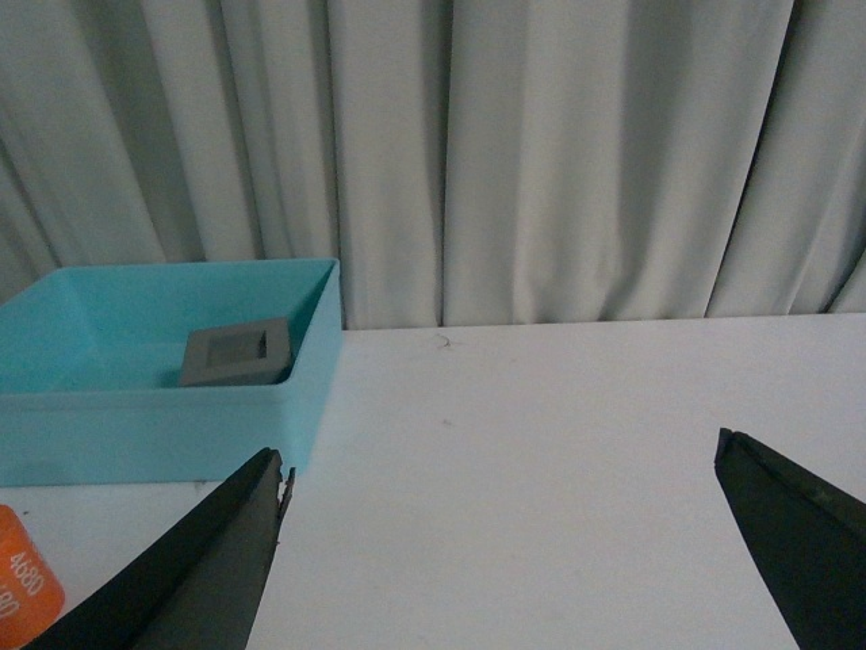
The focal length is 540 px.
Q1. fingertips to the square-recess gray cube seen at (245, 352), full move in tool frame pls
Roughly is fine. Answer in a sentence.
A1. Move the gripper 18 cm left, 19 cm down and 33 cm forward.

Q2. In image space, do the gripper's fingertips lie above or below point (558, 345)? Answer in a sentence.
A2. In the photo, the gripper's fingertips are below point (558, 345).

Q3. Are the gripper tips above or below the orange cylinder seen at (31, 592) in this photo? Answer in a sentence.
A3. In the photo, the gripper tips are above the orange cylinder seen at (31, 592).

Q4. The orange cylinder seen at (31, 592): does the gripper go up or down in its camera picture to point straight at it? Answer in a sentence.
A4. In image space, the end effector points at the orange cylinder seen at (31, 592) after moving down.

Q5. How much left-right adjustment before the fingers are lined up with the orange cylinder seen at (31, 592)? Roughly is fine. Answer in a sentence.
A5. I need to move sideways to line up with the orange cylinder seen at (31, 592), and the move is 26 cm left.

